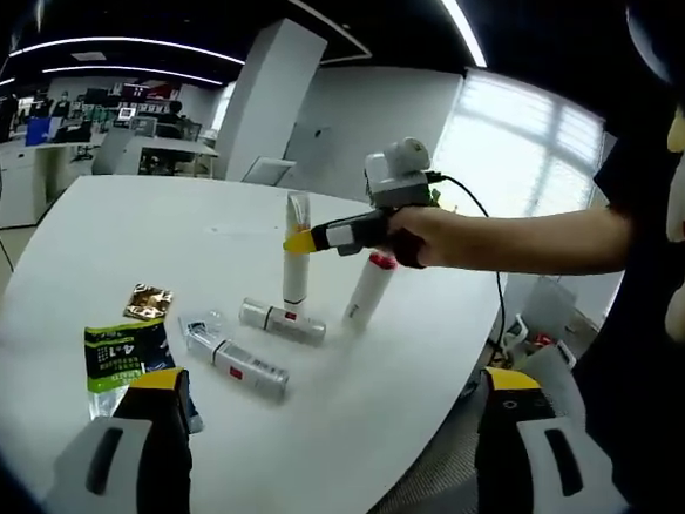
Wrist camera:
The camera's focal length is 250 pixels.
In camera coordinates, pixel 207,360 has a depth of 24 cm.
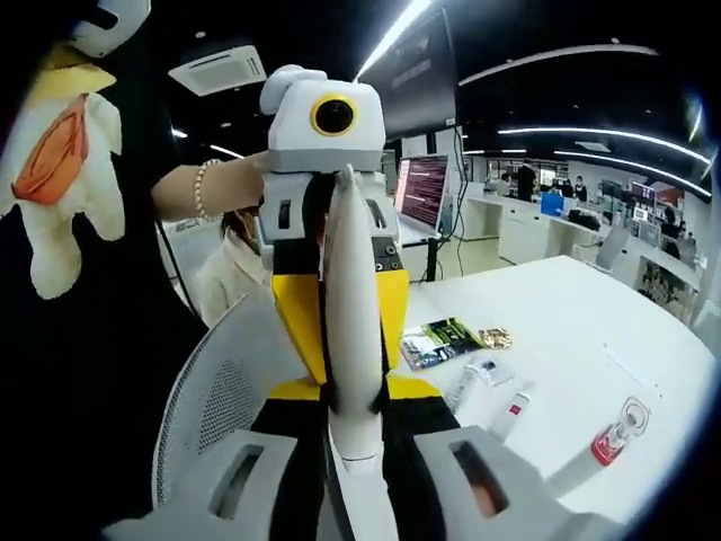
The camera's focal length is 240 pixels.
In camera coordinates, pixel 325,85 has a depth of 11 cm.
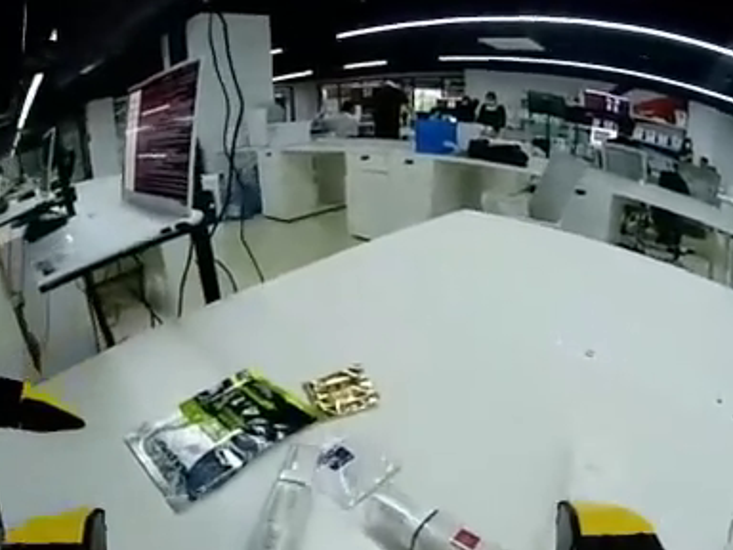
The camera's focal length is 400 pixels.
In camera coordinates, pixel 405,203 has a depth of 286 cm.
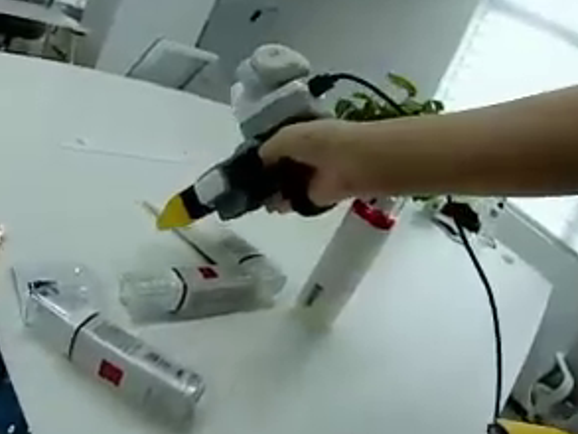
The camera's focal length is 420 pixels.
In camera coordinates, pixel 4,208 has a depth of 32 cm.
